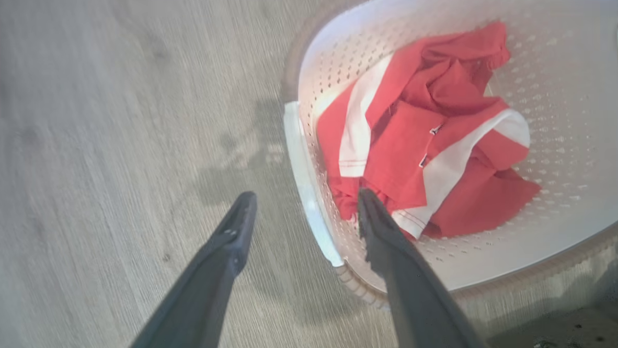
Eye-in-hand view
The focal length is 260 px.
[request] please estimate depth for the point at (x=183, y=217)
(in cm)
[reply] 32.9
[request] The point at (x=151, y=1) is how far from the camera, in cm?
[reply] 30.5
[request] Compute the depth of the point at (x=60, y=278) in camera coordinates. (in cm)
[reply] 33.3
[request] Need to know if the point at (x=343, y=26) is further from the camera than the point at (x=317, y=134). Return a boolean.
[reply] False
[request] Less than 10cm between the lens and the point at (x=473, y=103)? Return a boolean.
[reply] False
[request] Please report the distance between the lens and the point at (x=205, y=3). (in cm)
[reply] 30.7
